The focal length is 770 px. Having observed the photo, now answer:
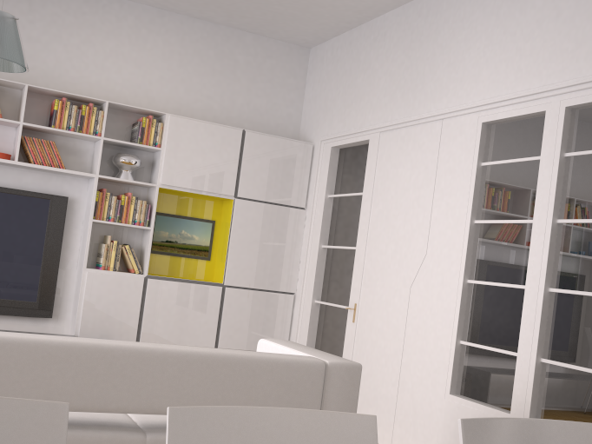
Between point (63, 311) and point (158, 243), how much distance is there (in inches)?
41.1

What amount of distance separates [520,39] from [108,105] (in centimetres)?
363

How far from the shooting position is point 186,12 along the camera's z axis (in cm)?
731

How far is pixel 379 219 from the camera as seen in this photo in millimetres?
6248

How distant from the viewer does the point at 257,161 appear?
7288 mm

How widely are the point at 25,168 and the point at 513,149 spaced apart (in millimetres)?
4118

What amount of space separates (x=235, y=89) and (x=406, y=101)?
83.1 inches

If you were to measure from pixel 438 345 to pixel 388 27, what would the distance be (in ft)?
9.21

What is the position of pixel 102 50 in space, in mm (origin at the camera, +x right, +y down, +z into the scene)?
(-1761, -1556, 7069)

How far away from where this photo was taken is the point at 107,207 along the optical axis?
22.2 ft

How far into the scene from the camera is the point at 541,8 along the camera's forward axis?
487 cm

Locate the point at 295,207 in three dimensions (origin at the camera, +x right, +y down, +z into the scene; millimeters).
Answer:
(-5, -142, 7476)

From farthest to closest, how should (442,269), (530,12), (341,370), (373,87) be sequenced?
(373,87) > (442,269) > (530,12) > (341,370)

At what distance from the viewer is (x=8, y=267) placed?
654 cm

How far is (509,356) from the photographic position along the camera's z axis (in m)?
4.72

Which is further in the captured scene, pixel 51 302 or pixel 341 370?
pixel 51 302

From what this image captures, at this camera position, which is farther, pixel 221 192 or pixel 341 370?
pixel 221 192

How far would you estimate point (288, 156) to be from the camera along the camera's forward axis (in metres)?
7.43

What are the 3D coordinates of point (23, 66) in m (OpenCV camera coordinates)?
(-1.68, -0.95, 4.76)

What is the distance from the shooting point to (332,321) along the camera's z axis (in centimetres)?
745

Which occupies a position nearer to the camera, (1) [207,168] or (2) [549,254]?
(2) [549,254]

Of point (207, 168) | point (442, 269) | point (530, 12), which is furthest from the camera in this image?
point (207, 168)

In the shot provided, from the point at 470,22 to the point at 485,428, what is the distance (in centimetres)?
423
